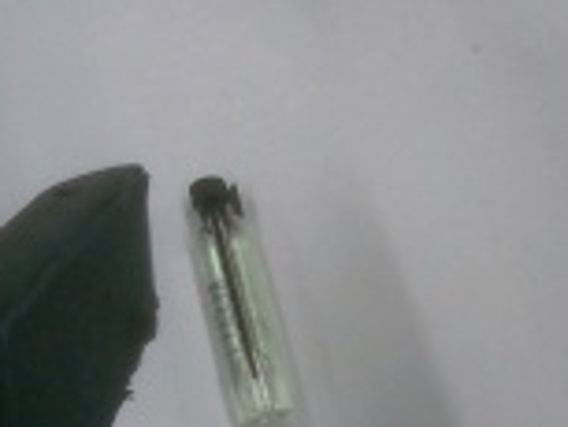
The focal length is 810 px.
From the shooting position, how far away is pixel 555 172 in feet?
0.606

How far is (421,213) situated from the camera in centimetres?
18.0

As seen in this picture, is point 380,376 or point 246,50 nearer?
point 380,376

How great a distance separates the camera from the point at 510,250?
0.177 m

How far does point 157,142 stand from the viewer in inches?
7.40

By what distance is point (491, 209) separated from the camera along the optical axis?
0.593 ft

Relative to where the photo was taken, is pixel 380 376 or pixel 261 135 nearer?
pixel 380 376

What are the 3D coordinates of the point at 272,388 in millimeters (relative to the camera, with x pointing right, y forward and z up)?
(-2, 164, -34)

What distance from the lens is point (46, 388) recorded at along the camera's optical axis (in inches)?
2.97

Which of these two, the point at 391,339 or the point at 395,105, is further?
the point at 395,105

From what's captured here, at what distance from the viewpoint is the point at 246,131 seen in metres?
0.189

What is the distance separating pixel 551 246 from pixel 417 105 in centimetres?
4.6

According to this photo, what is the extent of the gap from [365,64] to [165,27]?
0.165 ft

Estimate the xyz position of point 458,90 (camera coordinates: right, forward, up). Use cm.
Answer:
(4.3, 19.3, 3.0)

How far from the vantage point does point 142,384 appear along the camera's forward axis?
0.549 ft

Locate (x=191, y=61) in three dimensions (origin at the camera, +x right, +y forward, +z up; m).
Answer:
(-0.022, 0.197, 0.037)

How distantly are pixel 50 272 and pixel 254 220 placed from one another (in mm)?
105

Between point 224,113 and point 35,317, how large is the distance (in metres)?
0.123

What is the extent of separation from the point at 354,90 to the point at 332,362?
6.5cm

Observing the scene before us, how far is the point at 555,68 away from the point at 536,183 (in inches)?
1.32

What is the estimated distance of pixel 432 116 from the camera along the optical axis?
0.190m
